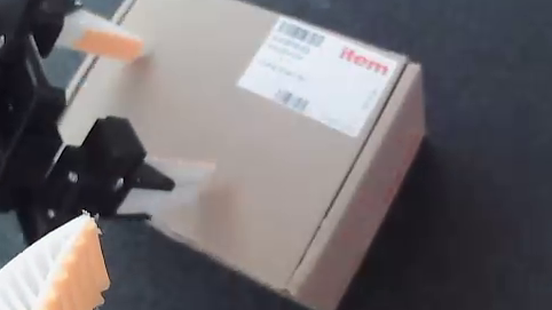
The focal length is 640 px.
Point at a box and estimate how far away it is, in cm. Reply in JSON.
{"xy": [305, 114], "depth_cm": 30.5}
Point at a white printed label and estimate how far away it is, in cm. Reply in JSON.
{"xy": [317, 72], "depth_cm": 31.3}
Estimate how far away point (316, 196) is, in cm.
28.7
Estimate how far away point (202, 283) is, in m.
0.36
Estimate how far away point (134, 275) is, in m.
0.37
